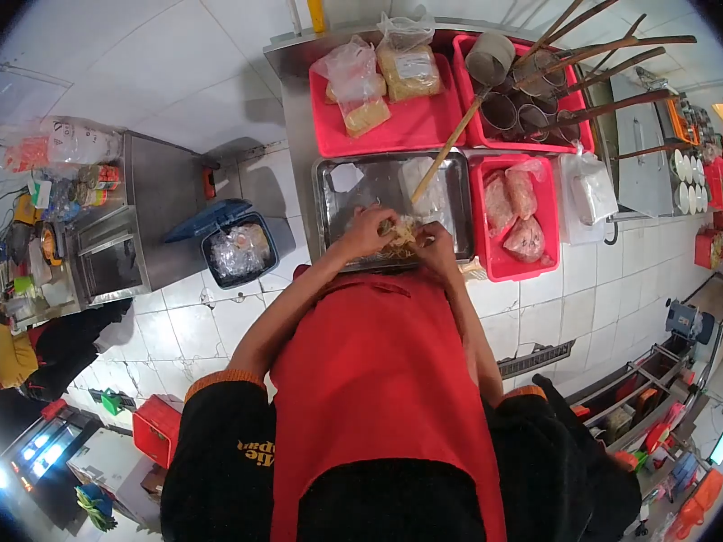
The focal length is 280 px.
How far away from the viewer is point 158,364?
5.525 ft

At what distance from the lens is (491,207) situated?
632 millimetres

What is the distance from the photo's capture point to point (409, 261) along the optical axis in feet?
2.306

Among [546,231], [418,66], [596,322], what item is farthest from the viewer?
[596,322]

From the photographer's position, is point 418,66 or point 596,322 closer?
point 418,66

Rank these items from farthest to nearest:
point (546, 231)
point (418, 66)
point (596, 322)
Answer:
point (596, 322)
point (546, 231)
point (418, 66)

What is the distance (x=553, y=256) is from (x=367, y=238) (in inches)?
19.73

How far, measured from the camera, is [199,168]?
120.7 centimetres

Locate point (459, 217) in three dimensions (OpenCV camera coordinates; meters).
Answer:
(0.248, -0.136, 0.668)

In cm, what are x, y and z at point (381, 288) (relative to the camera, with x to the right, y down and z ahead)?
(3.4, 3.0, 47.4)

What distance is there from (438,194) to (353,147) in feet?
0.850

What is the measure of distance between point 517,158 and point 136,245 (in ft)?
3.905

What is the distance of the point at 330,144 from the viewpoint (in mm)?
629

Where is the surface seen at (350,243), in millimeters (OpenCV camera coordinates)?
(-22, -54, 543)

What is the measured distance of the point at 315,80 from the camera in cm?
56.0

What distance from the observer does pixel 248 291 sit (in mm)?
1589

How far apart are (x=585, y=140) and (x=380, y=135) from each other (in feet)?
1.904

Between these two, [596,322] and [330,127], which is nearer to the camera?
[330,127]

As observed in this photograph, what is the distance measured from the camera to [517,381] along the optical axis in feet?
5.782

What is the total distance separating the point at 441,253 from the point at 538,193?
36.4 cm

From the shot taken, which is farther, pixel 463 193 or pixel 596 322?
pixel 596 322

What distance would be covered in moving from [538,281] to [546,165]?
4.249 ft

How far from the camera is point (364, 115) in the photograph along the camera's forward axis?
1.868 ft
